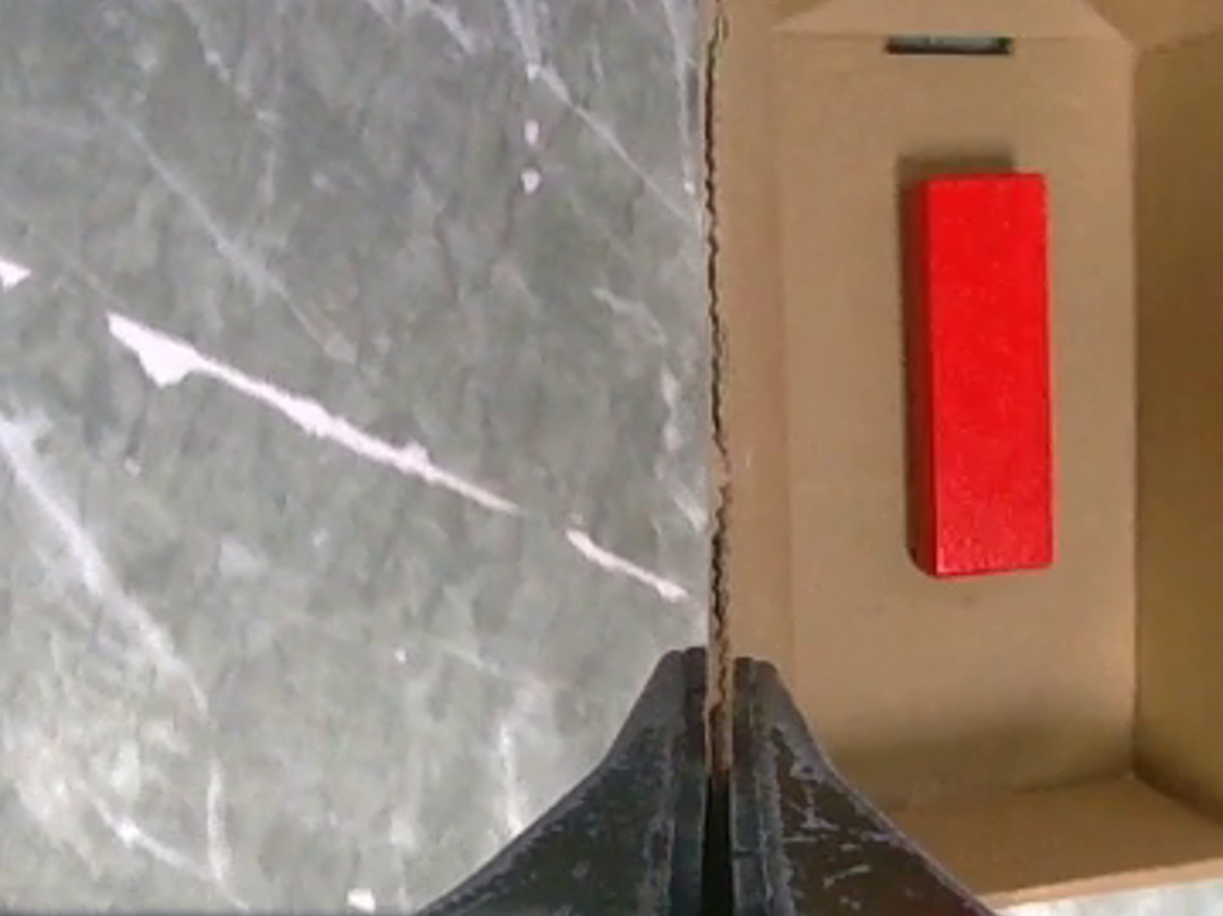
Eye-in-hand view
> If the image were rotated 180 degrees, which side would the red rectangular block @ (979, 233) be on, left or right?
Left
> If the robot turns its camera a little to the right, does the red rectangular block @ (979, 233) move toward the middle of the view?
Yes
